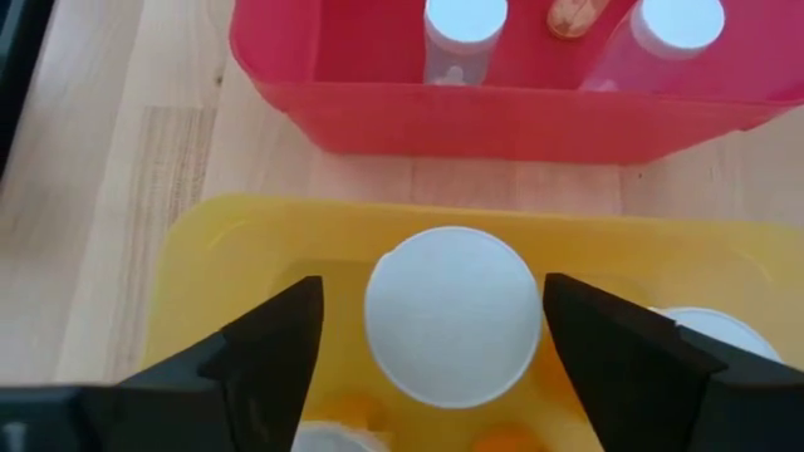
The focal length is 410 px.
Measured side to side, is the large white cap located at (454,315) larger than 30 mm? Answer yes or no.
Yes.
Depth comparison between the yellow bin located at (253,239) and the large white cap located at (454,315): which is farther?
The yellow bin.
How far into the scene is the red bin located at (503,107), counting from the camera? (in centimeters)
12.8 cm.
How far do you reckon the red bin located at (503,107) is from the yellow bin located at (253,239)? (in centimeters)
9.2 cm.
